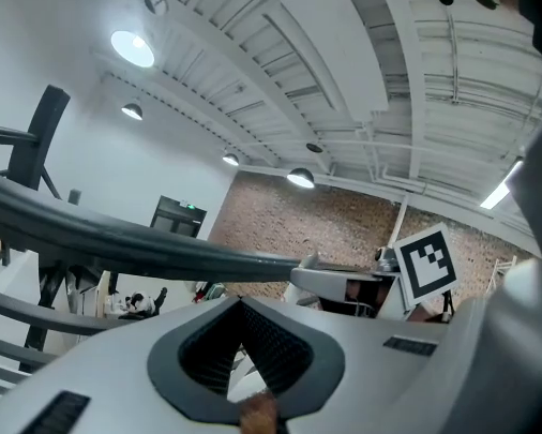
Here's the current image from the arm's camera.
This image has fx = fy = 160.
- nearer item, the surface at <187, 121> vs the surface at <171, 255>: the surface at <171, 255>
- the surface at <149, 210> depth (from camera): 4.62 m
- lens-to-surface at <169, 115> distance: 4.10 m
